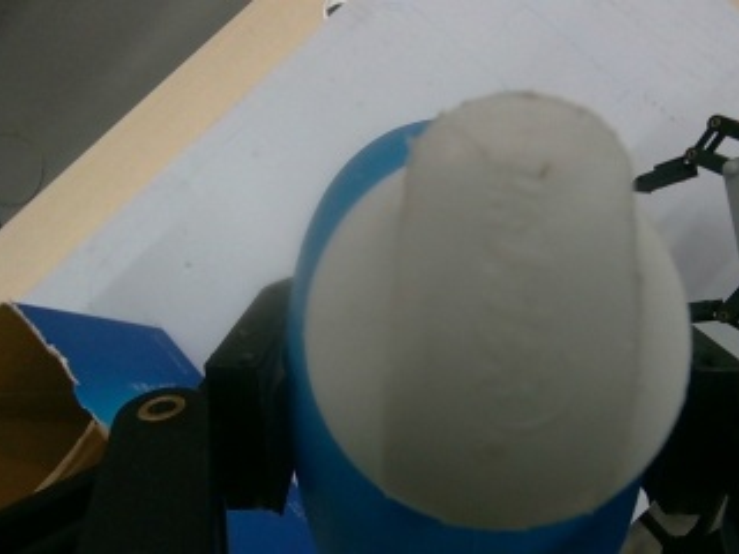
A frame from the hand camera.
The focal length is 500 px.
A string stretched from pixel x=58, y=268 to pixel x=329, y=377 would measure 52 centimeters.
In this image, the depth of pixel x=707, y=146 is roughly 31 centimeters.
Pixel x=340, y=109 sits 47 centimeters from the camera.
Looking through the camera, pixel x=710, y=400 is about 7 centimeters away.
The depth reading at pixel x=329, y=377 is 6 centimeters.
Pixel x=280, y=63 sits 49 centimeters from the camera.
